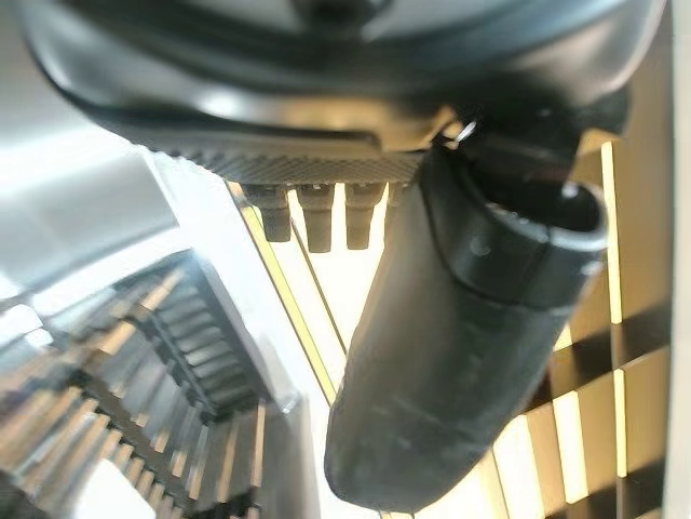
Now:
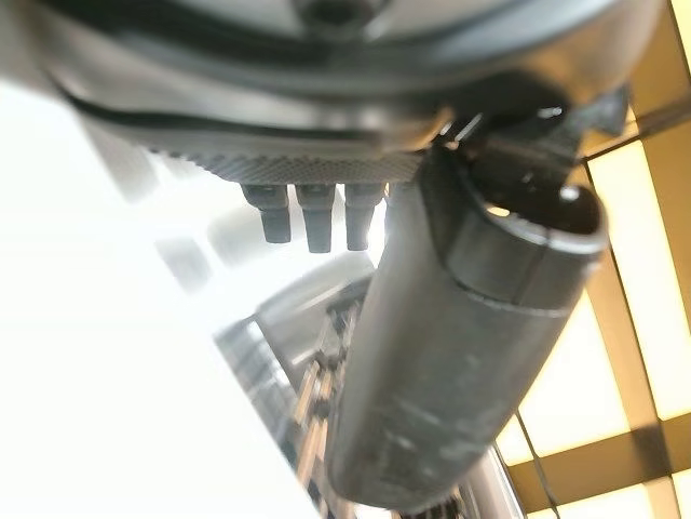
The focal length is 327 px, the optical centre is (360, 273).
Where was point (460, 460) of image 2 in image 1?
on the gripper
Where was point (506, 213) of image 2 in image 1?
on the gripper
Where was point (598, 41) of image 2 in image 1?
on the gripper
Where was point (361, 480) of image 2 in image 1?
on the gripper
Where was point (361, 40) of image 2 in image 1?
on the gripper
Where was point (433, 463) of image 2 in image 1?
on the gripper
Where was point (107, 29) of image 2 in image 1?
on the gripper
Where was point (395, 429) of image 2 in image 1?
on the gripper
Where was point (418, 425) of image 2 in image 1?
on the gripper
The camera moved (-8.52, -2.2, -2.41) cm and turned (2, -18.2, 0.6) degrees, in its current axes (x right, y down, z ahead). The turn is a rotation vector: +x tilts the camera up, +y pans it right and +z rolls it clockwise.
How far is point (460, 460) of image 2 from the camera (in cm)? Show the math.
Same point in image 1: it moves with the camera, so can't triangulate
Depth by eye: about 7.0 cm
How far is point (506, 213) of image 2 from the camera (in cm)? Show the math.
Same point in image 1: it moves with the camera, so can't triangulate
Depth by eye: about 4.5 cm
